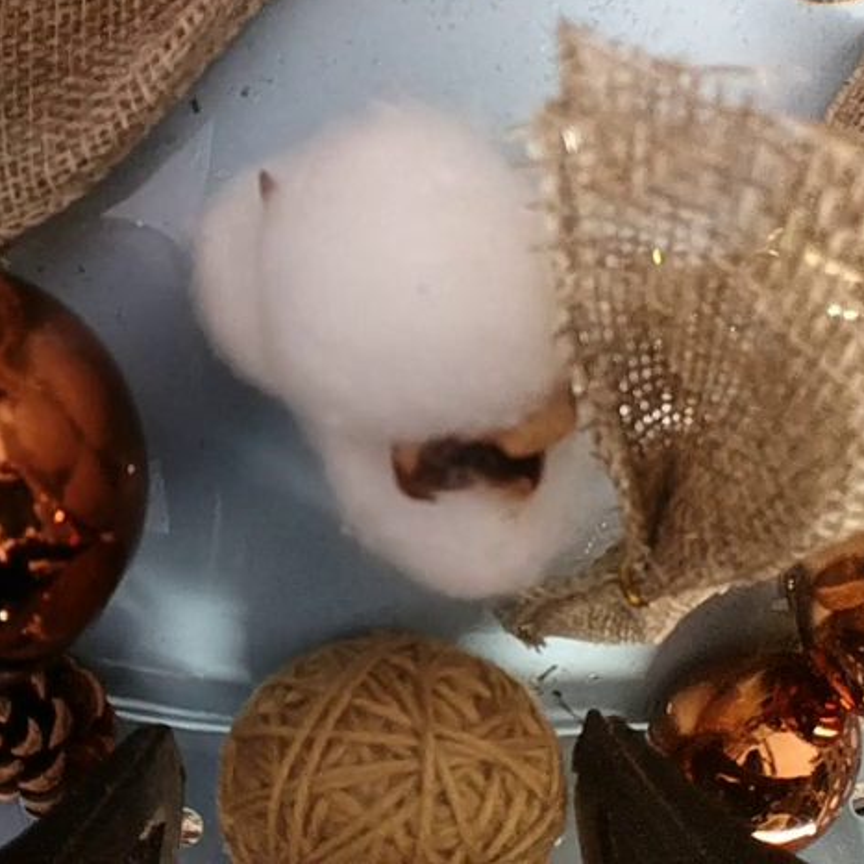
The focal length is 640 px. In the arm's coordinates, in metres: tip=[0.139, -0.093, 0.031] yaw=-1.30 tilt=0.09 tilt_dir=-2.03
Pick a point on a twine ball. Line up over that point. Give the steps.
Twine ball: at (391, 742)
Going straight down, the gripper lands at: (371, 660)
Error right in the picture ≈ 0.001 m
Error up in the picture ≈ 0.017 m (measured in the arm's xy plane; from this camera angle, the point appears below the landing spot)
Picture right, in the arm's axes = (cos(yaw), sin(yaw)) = (cos(-1.30), sin(-1.30)) = (0.267, -0.964)
Picture up, in the arm's axes = (-sin(yaw), cos(yaw)) = (0.964, 0.267)
Move = error right × picture right + error up × picture up = 0.001 × (0.267, -0.964) + 0.017 × (0.964, 0.267) = (0.017, 0.004) m
Goal = tip + move = (0.139, -0.093) + (0.017, 0.004) = (0.156, -0.089) m
Length of the move = √(0.017² + 0.004²) = 0.017 m
Lined up to begin with (within 0.02 m)? 0.017 < 0.02, so yes
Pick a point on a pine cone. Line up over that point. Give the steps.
Pine cone: at (21, 726)
Going straight down, the gripper lands at: (371, 660)
Error right in the picture ≈ -0.059 m
Error up in the picture ≈ 0.007 m (measured in the arm's xy plane; from this camera angle, the point appears below the landing spot)
Picture right, in the arm's axes = (cos(yaw), sin(yaw)) = (cos(-1.30), sin(-1.30)) = (0.267, -0.964)
Picture up, in the arm's axes = (-sin(yaw), cos(yaw)) = (0.964, 0.267)
Move = error right × picture right + error up × picture up = -0.059 × (0.267, -0.964) + 0.007 × (0.964, 0.267) = (-0.009, 0.059) m
Goal = tip + move = (0.139, -0.093) + (-0.009, 0.059) = (0.130, -0.034) m
Length of the move = √((-0.009)² + 0.059²) = 0.060 m
Lined up to begin with (within 0.02 m)? 0.060 ≥ 0.02, so no
